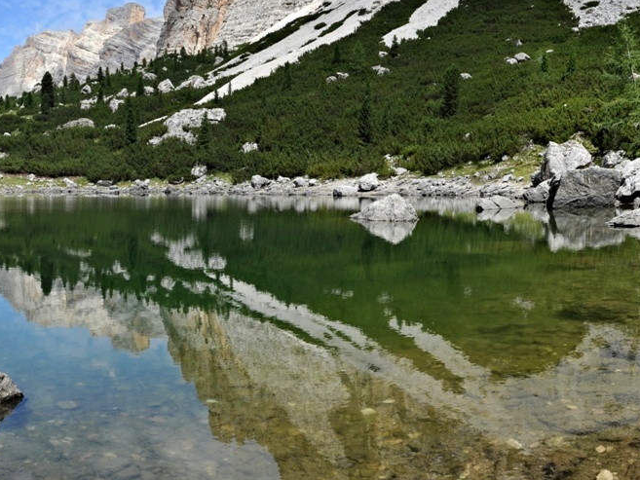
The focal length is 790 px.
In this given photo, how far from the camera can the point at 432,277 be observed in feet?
75.1

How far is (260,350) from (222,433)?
4.28m

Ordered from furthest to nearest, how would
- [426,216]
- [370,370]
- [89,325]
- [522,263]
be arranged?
[426,216]
[522,263]
[89,325]
[370,370]

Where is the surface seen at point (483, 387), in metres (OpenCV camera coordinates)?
(2.13, 2.10, 12.47)

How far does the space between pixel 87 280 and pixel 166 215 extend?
89.8 feet

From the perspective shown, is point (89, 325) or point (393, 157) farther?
point (393, 157)

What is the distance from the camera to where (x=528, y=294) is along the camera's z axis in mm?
20142

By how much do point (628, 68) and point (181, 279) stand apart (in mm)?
60112

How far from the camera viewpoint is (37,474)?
8.42m

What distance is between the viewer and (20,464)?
8.64 metres

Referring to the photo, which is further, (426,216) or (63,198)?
(63,198)

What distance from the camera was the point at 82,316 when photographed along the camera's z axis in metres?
16.9

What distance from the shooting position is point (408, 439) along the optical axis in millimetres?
10181

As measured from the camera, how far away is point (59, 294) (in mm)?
19561

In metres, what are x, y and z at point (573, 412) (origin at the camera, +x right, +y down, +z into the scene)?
(3.00, 2.17, 11.40)

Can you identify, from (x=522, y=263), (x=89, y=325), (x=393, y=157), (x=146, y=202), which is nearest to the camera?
(x=89, y=325)

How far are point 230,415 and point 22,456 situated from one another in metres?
2.93

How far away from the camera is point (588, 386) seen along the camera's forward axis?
12640 mm

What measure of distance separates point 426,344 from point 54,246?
64.4ft

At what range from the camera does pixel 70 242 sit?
3197cm

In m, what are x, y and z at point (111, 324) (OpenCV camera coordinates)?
(-4.40, 1.78, 16.10)

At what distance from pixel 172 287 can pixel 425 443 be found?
39.6 feet

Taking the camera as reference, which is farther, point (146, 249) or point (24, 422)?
point (146, 249)
